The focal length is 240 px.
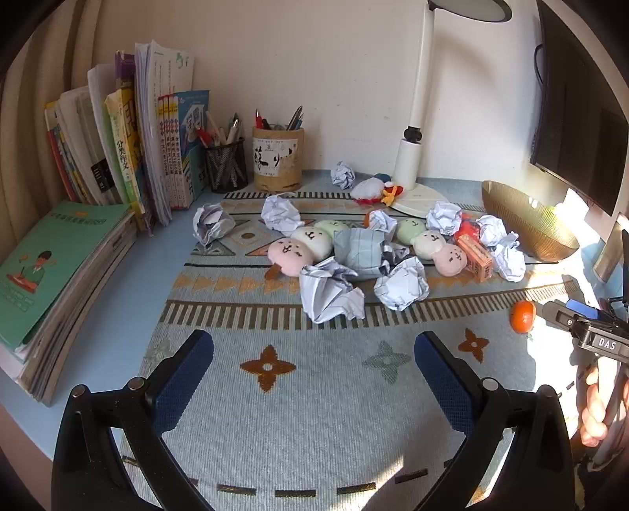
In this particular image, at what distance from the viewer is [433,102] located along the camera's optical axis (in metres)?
0.398

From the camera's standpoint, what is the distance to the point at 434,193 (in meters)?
0.451

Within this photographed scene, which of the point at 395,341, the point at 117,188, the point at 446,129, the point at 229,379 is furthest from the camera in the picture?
the point at 446,129

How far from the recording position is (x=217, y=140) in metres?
0.381

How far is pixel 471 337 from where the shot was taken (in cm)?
20.2

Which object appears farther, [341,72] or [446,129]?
[446,129]

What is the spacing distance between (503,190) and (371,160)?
13.49 inches

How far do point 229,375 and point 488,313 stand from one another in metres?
0.283

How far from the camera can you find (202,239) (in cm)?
28.9

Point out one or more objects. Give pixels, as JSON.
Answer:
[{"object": "orange", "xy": [523, 316]}]

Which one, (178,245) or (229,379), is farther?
(178,245)

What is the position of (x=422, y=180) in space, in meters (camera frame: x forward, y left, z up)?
(0.516, -0.268, 0.198)

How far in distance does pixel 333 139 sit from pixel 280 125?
0.406 feet

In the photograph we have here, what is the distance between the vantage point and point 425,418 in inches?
5.68

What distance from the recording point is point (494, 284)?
265 millimetres

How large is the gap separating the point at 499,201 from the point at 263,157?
54.6 cm

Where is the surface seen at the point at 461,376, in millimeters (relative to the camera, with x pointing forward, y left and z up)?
(66, -52, -40)

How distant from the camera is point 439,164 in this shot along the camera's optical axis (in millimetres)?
496
